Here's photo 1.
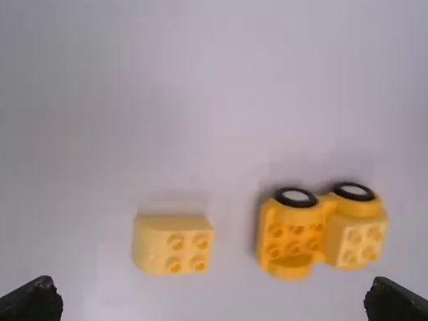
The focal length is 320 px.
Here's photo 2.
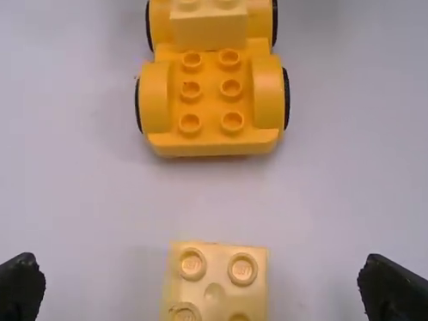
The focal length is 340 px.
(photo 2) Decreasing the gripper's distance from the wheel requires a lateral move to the left.
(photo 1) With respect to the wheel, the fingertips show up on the left side of the frame.
